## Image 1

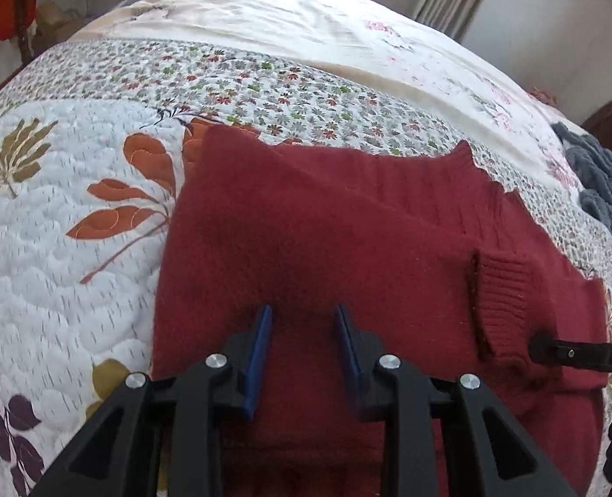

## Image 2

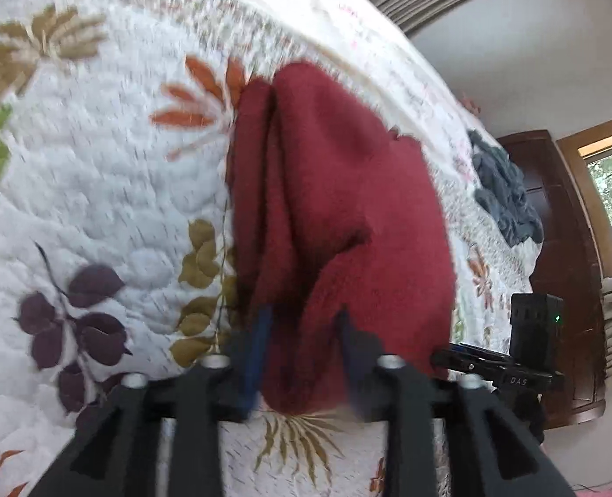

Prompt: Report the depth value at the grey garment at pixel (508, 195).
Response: ~88.3 centimetres

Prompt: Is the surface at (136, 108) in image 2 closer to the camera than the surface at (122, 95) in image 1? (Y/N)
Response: Y

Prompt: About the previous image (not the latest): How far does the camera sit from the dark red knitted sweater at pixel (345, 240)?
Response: ~14.2 centimetres

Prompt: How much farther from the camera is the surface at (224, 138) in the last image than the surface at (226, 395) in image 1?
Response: 10.4 centimetres

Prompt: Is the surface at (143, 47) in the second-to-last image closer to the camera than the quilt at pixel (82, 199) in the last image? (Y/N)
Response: N

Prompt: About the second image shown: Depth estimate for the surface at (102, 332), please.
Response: ~8.8 centimetres

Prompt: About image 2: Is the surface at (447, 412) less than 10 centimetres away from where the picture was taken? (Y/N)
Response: Y

